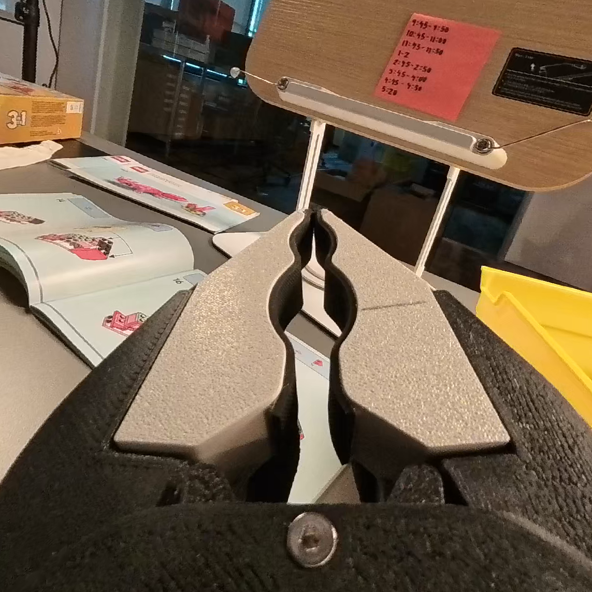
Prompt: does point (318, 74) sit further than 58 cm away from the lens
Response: No

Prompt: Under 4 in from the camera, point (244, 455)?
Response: Yes

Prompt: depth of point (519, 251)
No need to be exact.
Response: 364 cm

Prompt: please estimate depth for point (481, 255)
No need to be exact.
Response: 370 cm

